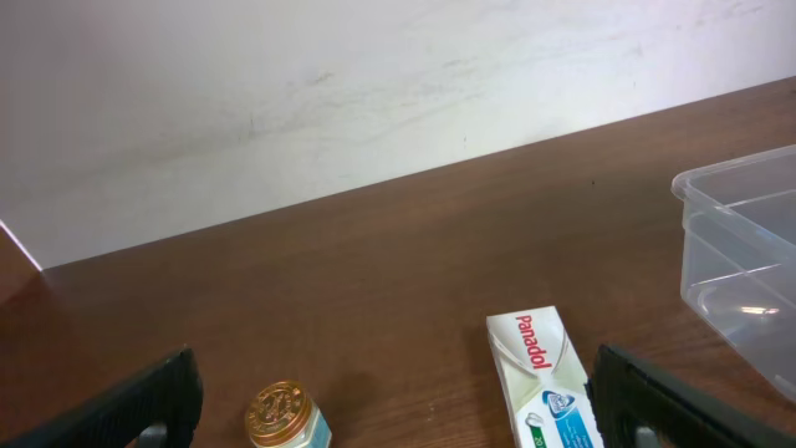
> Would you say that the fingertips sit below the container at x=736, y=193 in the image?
yes
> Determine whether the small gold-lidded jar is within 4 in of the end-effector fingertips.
no
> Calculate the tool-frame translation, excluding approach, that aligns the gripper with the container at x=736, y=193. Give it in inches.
right: 9.2; down: 1.2
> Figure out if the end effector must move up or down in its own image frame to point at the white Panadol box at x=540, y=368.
down
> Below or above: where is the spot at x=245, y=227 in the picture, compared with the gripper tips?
above
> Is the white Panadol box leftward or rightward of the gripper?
right
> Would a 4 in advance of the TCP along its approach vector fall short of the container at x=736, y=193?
yes
